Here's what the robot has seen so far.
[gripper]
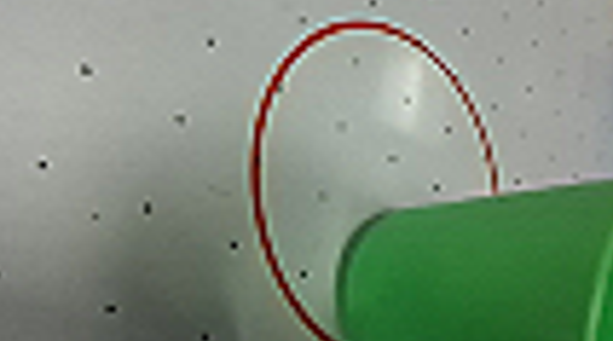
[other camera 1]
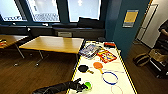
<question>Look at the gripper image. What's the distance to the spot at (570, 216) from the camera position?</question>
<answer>11.0 centimeters</answer>
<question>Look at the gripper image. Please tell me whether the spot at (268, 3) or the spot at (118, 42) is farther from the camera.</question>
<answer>the spot at (268, 3)</answer>
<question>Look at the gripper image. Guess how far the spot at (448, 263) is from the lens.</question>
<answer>13.2 centimeters</answer>
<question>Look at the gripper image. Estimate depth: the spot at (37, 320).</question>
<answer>11.4 centimeters</answer>
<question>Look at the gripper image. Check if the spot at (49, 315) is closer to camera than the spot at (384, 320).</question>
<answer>yes</answer>
